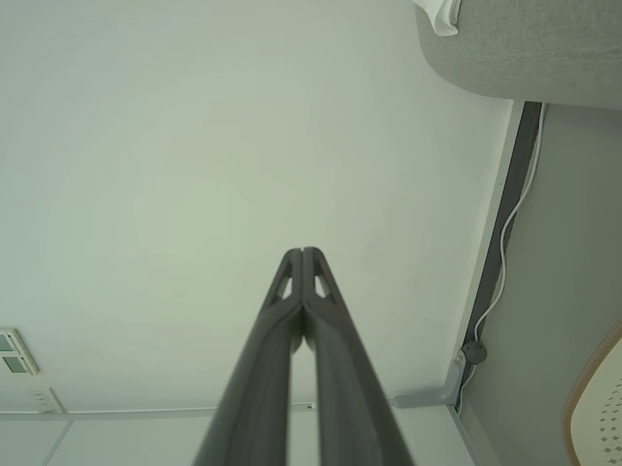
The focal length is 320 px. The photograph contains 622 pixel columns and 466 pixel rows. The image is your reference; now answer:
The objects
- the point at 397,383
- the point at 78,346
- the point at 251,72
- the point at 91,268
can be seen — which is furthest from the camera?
the point at 397,383

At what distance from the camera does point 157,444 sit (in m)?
0.76

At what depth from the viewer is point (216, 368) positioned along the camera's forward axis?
0.82m

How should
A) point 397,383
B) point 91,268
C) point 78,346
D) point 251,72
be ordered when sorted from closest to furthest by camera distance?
point 251,72 < point 91,268 < point 78,346 < point 397,383

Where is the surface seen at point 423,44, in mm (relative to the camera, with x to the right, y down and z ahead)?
(126, -210, 359)

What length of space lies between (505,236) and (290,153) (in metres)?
0.46

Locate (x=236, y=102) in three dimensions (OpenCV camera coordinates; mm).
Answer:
(-122, -215, 520)

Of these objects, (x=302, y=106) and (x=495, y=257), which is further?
(x=495, y=257)

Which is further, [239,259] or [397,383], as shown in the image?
[397,383]

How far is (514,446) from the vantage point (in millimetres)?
667

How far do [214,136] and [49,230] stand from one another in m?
0.38

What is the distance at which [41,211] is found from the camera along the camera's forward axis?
566 mm

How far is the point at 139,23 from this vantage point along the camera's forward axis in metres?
0.45

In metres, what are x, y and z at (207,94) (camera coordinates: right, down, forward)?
(-0.167, -0.225, 0.508)

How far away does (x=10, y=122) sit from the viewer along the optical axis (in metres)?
0.49

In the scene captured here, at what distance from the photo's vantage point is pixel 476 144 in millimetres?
604

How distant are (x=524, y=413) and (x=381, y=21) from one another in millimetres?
762

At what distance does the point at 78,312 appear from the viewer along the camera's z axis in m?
0.69

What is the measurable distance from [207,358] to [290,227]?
42.3cm

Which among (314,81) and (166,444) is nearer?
(314,81)

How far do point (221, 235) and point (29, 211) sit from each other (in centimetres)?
36.2

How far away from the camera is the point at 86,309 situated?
688 mm

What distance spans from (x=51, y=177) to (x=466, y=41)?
0.66 meters
